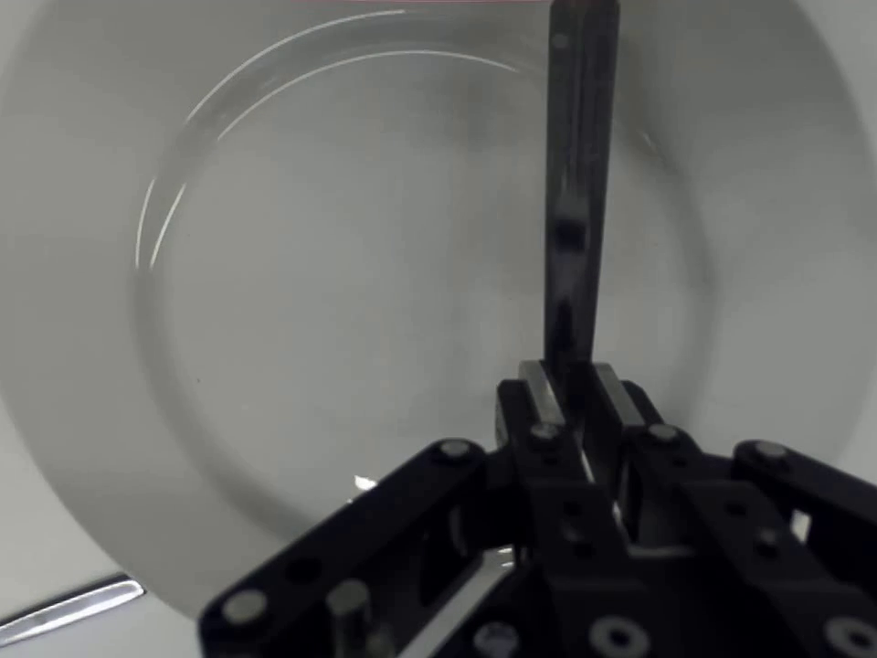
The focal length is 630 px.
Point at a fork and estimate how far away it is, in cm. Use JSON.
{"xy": [577, 182], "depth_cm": 14.9}
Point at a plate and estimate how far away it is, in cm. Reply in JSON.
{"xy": [325, 274], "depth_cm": 19.4}
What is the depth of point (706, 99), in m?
0.17
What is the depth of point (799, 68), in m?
0.16
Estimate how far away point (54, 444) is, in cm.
20.2
